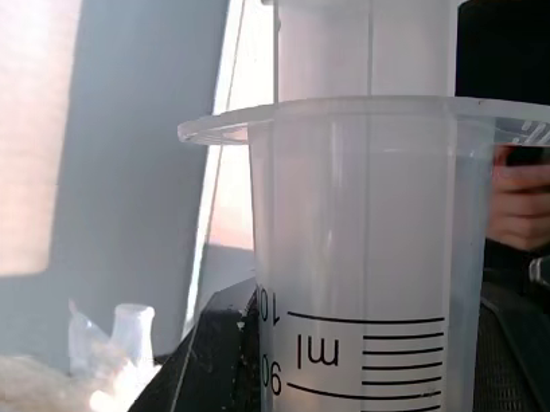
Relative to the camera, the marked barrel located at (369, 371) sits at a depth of 7.6 centimeters.
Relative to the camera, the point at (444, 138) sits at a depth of 7.8 centimeters.
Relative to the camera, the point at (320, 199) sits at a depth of 7.9 centimeters.
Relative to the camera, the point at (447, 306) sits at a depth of 7.8 centimeters.
